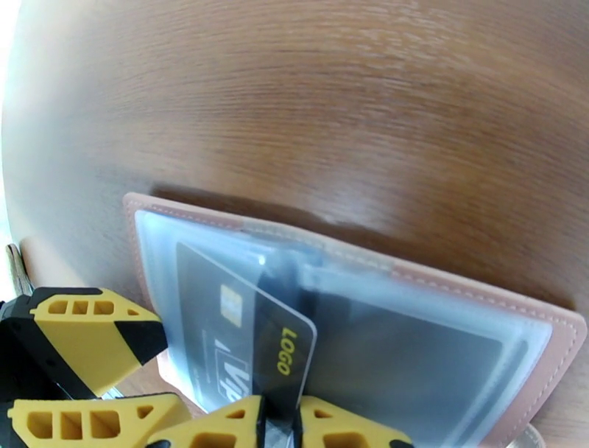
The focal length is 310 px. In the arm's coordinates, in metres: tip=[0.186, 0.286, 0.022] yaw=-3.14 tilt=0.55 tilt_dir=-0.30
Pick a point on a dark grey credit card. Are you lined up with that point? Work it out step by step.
Dark grey credit card: at (243, 331)
Spot straight below the gripper: (295, 399)
Gap right in the picture ≈ -0.018 m
Gap up in the picture ≈ 0.021 m
Picture right, in the arm's axes = (cos(yaw), sin(yaw)) = (cos(-3.14), sin(-3.14)) = (-1.000, -0.002)
Picture up, in the arm's axes = (-sin(yaw), cos(yaw)) = (0.002, -1.000)
Move = gap right · picture right + gap up · picture up = -0.018 · (-1.000, -0.002) + 0.021 · (0.002, -1.000) = (0.018, -0.021) m
Goal = tip + move = (0.186, 0.286) + (0.018, -0.021) = (0.204, 0.265) m
Length of the move = √(0.018² + (-0.021)²) = 0.028 m
Lined up (within 0.02 m)? 0.028 ≥ 0.02, so no
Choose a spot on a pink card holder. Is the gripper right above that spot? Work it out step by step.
Pink card holder: at (470, 292)
Spot straight below the gripper: (295, 399)
Gap right in the picture ≈ 0.042 m
Gap up in the picture ≈ 0.045 m
Picture right, in the arm's axes = (cos(yaw), sin(yaw)) = (cos(-3.14), sin(-3.14)) = (-1.000, -0.002)
Picture up, in the arm's axes = (-sin(yaw), cos(yaw)) = (0.002, -1.000)
Move = gap right · picture right + gap up · picture up = 0.042 · (-1.000, -0.002) + 0.045 · (0.002, -1.000) = (-0.042, -0.045) m
Goal = tip + move = (0.186, 0.286) + (-0.042, -0.045) = (0.144, 0.241) m
Length of the move = √((-0.042)² + (-0.045)²) = 0.062 m
Lined up (within 0.02 m)? 0.062 ≥ 0.02, so no
